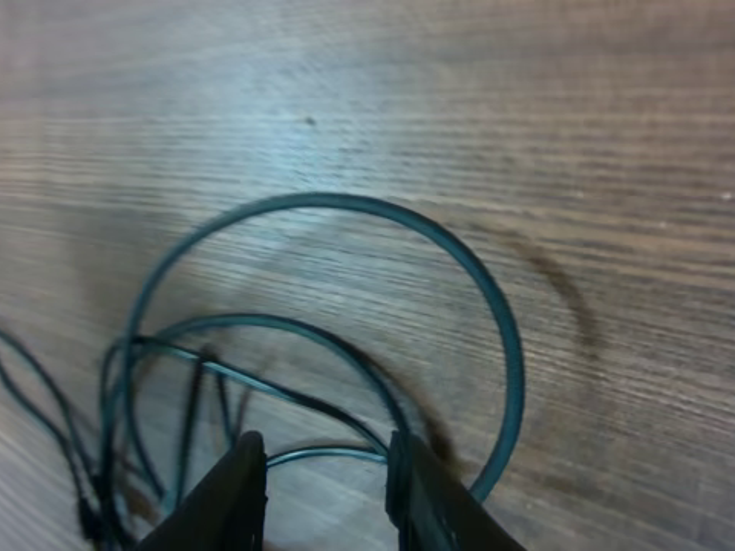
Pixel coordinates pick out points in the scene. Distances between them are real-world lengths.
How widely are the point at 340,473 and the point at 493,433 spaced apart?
54 millimetres

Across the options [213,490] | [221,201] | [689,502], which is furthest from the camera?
[221,201]

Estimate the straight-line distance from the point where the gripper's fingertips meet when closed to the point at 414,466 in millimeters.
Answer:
19

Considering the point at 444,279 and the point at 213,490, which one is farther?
the point at 444,279

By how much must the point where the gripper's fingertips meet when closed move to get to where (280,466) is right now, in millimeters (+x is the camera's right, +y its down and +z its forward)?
(-24, 33, 79)

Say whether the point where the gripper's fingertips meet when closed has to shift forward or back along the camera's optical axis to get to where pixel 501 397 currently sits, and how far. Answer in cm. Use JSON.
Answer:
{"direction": "forward", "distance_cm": 4.4}

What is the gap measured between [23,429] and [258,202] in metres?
0.200

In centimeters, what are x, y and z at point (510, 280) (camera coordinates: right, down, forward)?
(3.8, 0.1, 13.6)

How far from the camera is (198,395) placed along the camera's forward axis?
192mm

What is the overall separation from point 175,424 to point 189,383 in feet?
0.066

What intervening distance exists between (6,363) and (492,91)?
282 millimetres

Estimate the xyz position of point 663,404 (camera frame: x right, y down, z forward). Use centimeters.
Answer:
(7.0, 3.0, 12.1)

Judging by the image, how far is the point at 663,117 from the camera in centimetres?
11.9

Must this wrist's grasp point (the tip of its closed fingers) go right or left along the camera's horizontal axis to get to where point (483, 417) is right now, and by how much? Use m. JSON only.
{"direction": "right", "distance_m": 0.039}

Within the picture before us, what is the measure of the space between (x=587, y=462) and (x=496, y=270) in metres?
0.054

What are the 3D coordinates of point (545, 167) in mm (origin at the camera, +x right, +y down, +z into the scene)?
(46, -28, 131)

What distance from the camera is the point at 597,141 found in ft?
0.413

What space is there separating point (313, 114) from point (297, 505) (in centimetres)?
13.4

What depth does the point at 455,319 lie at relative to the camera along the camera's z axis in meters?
0.144

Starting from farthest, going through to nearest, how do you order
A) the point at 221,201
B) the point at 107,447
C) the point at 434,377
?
the point at 107,447
the point at 221,201
the point at 434,377

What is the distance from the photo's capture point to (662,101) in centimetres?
11.9

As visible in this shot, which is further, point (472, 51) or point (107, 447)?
point (107, 447)

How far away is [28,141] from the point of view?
24.4 cm

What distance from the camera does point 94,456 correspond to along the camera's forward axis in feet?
0.740

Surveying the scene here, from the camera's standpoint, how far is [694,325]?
118mm

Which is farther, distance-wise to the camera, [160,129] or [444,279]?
[160,129]

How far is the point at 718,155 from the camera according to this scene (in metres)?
0.115
